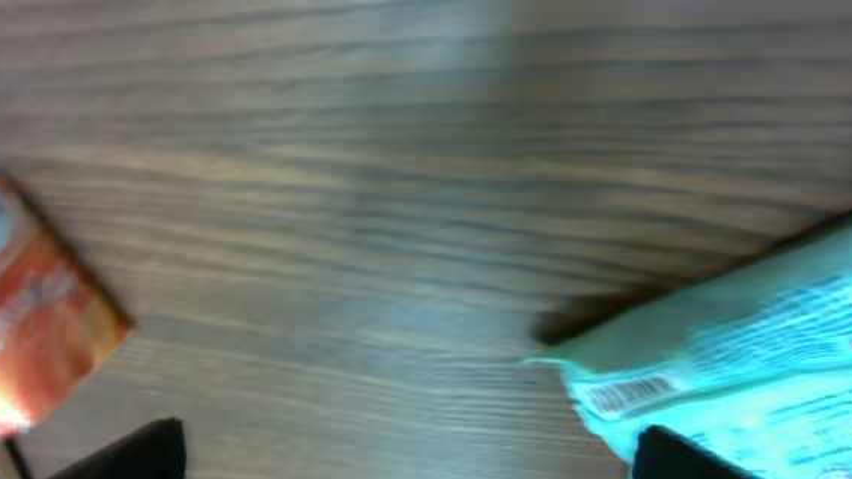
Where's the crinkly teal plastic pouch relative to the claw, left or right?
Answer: right
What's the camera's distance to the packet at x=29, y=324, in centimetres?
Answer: Looks like 16.2 centimetres.
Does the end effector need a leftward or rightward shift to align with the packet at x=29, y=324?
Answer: Going by the photo, left.
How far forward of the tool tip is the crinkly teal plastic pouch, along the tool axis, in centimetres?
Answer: 4.0 centimetres along the approach axis.
